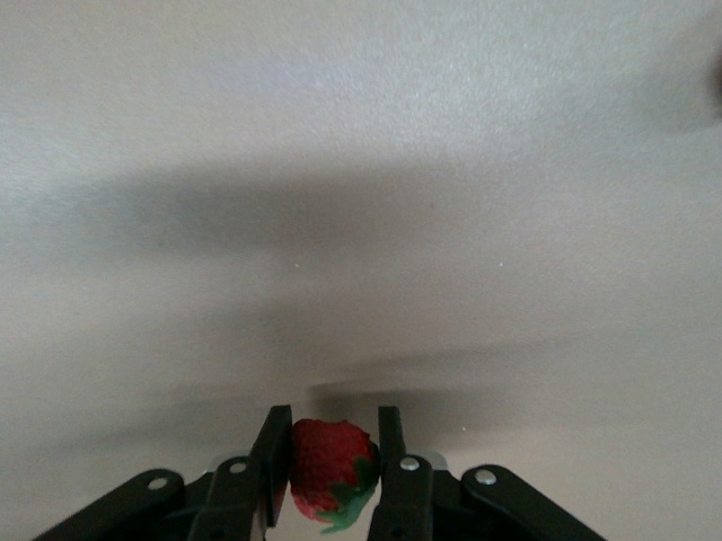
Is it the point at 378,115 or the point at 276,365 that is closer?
the point at 378,115

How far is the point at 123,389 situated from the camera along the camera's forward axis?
166 mm

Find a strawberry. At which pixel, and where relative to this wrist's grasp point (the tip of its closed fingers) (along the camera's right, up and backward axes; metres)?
[328, 466], offset (0.000, 0.001, 0.032)

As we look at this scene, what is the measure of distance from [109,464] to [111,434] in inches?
0.57

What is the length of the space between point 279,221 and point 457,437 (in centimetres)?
10.6

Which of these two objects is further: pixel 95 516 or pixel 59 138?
pixel 59 138

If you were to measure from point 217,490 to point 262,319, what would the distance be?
2.45 inches

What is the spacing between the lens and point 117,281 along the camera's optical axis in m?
0.154

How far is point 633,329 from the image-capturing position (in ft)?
0.509

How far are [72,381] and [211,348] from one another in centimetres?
5.7

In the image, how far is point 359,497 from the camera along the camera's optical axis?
0.131 meters

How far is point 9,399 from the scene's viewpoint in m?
0.168

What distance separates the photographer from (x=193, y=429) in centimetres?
17.0

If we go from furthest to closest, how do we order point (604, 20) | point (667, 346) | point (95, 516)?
point (667, 346) > point (604, 20) > point (95, 516)

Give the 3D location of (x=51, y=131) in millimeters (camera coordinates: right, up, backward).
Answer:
(-102, 46, -141)

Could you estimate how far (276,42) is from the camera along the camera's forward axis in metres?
0.132

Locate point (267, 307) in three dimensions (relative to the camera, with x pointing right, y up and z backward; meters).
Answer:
(-0.034, -0.012, -0.156)

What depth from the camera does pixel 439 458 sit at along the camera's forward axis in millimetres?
169
